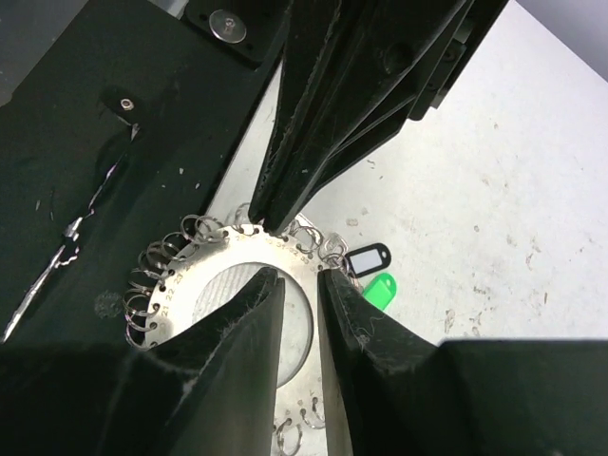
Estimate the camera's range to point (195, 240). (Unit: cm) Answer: 27.9
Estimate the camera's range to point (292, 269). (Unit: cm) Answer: 30.5
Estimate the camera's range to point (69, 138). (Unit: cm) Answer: 26.0
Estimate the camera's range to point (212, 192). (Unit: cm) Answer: 29.4
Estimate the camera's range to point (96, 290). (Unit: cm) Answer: 24.6
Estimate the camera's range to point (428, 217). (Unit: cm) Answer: 37.9
